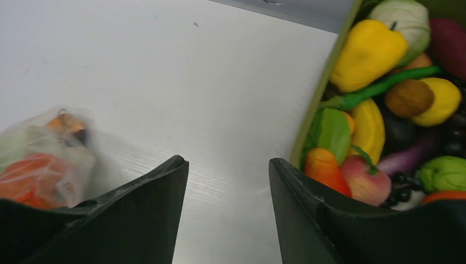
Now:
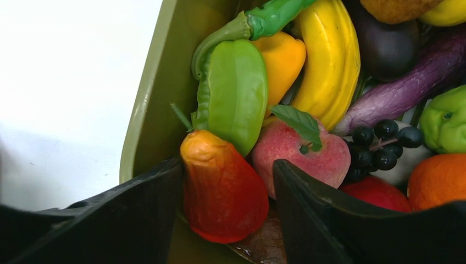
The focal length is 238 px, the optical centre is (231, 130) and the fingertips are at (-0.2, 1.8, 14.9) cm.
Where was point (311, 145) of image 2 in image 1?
[372, 169]
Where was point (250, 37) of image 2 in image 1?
[338, 108]
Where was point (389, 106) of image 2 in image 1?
[399, 165]
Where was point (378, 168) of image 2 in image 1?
[400, 200]
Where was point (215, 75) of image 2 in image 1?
[324, 122]
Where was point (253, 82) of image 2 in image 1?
[342, 130]
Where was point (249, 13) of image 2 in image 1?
[340, 97]
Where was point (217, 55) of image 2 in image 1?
[326, 113]
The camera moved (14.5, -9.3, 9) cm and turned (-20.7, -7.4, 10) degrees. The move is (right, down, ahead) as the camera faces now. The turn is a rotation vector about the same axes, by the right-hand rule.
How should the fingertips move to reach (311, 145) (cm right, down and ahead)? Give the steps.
In image 1: (372, 169)
Lens distortion: small
Corrected for the turn = (372, 169) rotated by (20.7, 7.4, -10) degrees = (419, 50)
Shift in x = 419 − 311 = 108 px
Pixels from centre = 419 − 231 = 188 px
Depth = (focal length × move right − pixels from centre × move ahead) / shift = (238 × 14.5 − 188 × 9) / 108 = (3451 − 1692) / 108 = 1759 / 108 = 16.3 cm
Right of the camera = (x − centre x) × depth / focal length = (311 − 231) × 16.3 / 238 = 5.5 cm
Down from the camera = (y − centre y) × depth / focal length = (145 − 130) × 16.3 / 238 = 1.0 cm
From the fingertips = (right, down, depth) − fingertips = (5.5, 1.0, 16.3) − (-0.2, 1.8, 14.9) = (5.7, -0.8, 1.4) cm
Between the fingers? no
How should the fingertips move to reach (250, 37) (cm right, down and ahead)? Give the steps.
In image 1: (338, 108)
Lens distortion: small
Corrected for the turn = (338, 108) rotated by (20.7, 7.4, -10) degrees = (380, -18)
Shift in x = 380 − 250 = 130 px
Pixels from centre = 380 − 231 = 149 px
Depth = (focal length × move right − pixels from centre × move ahead) / shift = (238 × 14.5 − 149 × 9) / 130 = (3451 − 1341) / 130 = 2110 / 130 = 16.2 cm
Right of the camera = (x − centre x) × depth / focal length = (250 − 231) × 16.2 / 238 = 1.3 cm
Down from the camera = (y − centre y) × depth / focal length = (37 − 130) × 16.2 / 238 = -6.3 cm
From the fingertips = (right, down, depth) − fingertips = (1.3, -6.3, 16.2) − (-0.2, 1.8, 14.9) = (1.5, -8.1, 1.3) cm
Between the fingers? no
